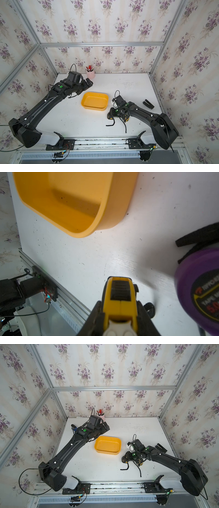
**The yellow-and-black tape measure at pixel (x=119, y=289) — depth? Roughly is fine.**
roughly 87 millimetres

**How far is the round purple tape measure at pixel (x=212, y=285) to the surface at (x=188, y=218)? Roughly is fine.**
roughly 66 millimetres

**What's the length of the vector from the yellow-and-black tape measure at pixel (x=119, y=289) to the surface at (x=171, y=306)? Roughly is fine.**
roughly 95 millimetres

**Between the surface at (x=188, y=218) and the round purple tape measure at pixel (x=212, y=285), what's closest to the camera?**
the round purple tape measure at pixel (x=212, y=285)

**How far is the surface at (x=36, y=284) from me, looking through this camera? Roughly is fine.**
roughly 371 millimetres

